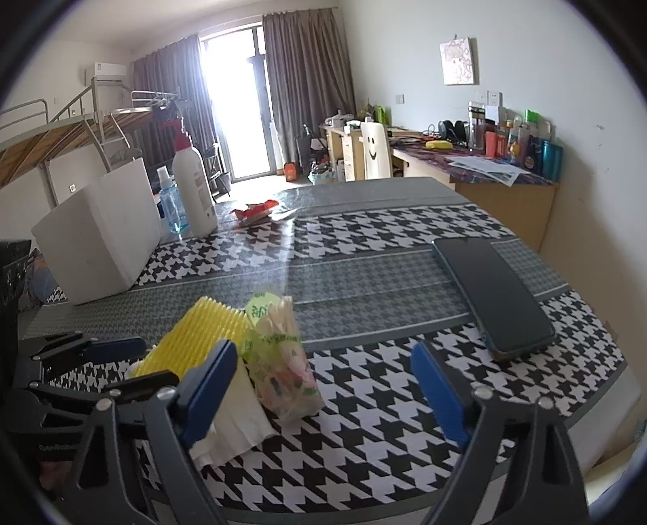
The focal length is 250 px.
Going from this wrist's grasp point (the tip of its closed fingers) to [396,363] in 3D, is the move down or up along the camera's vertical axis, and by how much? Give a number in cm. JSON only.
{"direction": "down", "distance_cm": 2.3}

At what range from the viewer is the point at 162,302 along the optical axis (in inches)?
9.06

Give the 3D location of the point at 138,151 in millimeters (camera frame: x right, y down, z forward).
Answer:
(-1445, -967, 1346)

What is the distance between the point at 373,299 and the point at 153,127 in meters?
4.134

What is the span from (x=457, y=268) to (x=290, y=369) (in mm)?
170

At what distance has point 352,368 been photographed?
0.508 ft

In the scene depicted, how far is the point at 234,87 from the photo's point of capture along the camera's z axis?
8.592ft

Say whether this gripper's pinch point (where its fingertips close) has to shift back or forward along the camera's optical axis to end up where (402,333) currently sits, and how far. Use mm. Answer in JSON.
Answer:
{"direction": "forward", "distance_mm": 43}

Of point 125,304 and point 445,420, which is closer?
point 445,420

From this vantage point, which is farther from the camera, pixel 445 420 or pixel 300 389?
pixel 300 389

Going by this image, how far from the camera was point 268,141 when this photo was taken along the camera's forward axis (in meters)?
3.194

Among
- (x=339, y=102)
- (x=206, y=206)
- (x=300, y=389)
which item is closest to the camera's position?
(x=300, y=389)

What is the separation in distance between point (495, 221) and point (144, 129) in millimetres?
4270

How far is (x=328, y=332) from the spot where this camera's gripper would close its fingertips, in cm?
5.2

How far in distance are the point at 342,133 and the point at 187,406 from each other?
1916mm

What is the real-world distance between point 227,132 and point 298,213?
3586 millimetres

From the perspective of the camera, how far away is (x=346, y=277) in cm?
23.2

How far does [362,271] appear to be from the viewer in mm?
236

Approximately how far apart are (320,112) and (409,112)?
182.3 centimetres

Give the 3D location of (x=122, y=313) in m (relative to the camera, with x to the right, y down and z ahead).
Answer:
(-0.240, 0.047, 0.220)

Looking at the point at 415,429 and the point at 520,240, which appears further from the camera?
the point at 520,240

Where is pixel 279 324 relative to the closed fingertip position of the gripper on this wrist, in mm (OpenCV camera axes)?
(-28, -7, 14)

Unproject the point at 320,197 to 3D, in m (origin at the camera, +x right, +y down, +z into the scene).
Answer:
(-0.005, -0.135, 0.417)

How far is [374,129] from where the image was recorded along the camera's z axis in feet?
2.883

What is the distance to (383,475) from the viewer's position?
0.095m

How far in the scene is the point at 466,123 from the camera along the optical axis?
809 mm

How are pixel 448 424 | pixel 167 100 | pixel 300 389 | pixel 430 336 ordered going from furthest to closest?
pixel 167 100, pixel 430 336, pixel 300 389, pixel 448 424
